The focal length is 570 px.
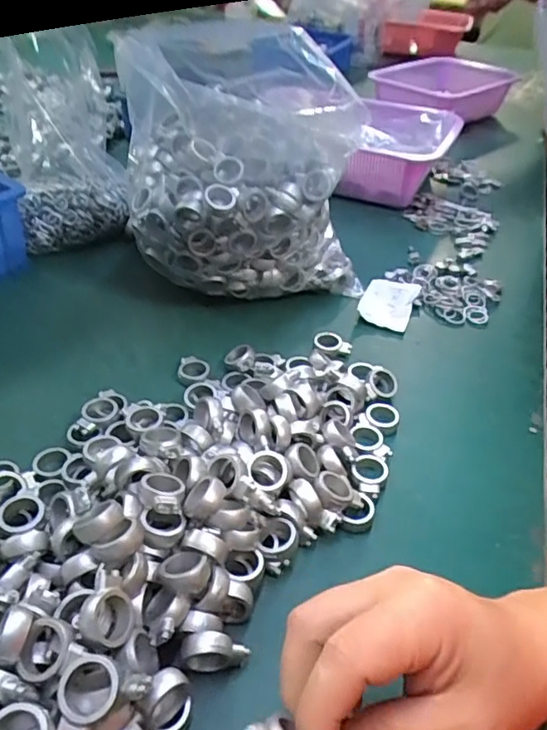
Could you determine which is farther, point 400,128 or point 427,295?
point 400,128

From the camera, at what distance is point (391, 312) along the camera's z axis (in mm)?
560

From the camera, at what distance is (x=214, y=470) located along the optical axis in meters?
0.350

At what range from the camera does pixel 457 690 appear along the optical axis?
0.210 m

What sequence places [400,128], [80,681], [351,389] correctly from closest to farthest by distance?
[80,681] < [351,389] < [400,128]

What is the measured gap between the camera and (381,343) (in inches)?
20.95

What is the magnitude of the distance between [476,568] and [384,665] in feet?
0.595

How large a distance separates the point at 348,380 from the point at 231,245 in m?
0.154

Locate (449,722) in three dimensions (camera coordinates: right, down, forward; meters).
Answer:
(0.064, 0.129, 0.207)

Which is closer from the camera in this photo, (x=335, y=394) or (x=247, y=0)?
(x=335, y=394)

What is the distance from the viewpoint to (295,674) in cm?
21.6

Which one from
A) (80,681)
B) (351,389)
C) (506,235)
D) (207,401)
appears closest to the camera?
(80,681)

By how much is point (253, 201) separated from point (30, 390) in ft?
0.803

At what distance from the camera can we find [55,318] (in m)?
0.555

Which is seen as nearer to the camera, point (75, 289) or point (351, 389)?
point (351, 389)

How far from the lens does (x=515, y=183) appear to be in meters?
0.803

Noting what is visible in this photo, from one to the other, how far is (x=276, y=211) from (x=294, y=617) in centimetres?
33.9

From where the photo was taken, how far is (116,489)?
33.5cm

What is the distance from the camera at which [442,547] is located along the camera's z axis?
14.43 inches

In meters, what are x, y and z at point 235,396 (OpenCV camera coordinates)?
(-0.027, 0.023, 0.408)

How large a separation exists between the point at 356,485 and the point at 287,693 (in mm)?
185

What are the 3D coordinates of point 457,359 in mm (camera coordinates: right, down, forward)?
(166, -5, 514)

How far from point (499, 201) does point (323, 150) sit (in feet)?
1.293
